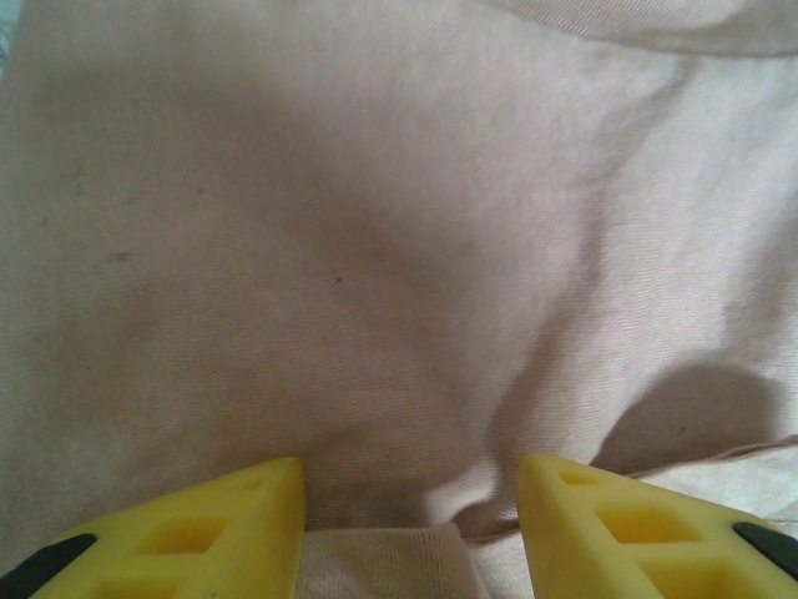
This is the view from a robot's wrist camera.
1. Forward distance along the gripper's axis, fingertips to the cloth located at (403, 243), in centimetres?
Roughly 2.7 centimetres
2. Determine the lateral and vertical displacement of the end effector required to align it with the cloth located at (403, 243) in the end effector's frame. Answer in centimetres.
Left: 0.2 centimetres, then up: 3.8 centimetres
